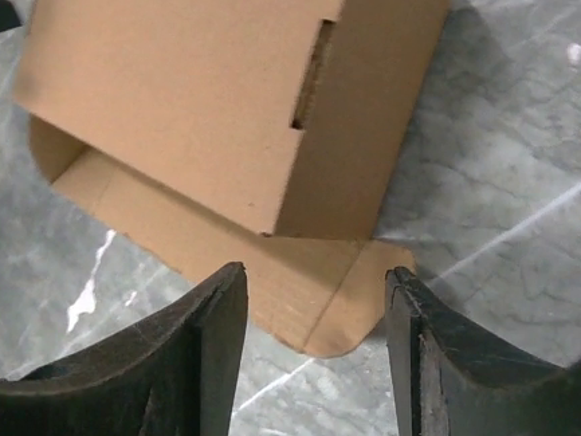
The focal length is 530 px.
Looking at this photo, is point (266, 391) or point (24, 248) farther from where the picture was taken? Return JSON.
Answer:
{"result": "point (24, 248)"}
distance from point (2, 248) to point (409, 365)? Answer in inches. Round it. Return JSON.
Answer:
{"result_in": 14}
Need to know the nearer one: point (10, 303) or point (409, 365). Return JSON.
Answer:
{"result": "point (409, 365)"}
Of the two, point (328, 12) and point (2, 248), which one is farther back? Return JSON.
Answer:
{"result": "point (2, 248)"}
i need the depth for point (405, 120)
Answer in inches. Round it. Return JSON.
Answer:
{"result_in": 7}
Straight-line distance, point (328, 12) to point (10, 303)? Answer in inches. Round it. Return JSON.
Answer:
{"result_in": 12}
